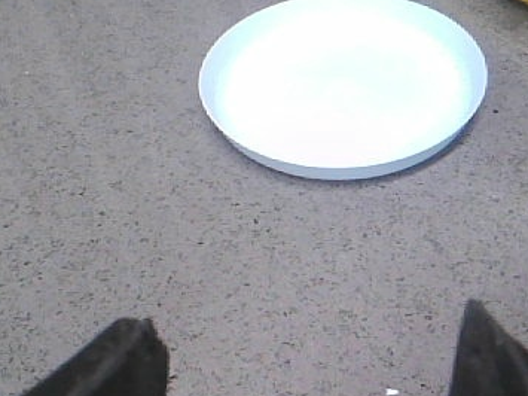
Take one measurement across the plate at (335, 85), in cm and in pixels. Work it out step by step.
Actual span ≈ 17.9 cm
Opposite edges: (200, 86), (485, 86)
Span in the image = 485 − 200 = 285 px
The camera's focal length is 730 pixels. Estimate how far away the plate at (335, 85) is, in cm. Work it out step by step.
Distance from the camera = focal length × actual span ÷ span in the image = 730 × 17.9 ÷ 285 = 45.8 cm
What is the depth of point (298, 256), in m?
0.388
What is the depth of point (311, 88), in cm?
48.4
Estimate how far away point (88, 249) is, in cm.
40.0
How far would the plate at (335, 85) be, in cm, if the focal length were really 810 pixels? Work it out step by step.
Distance from the camera = focal length × actual span ÷ span in the image = 810 × 17.9 ÷ 285 = 50.9 cm
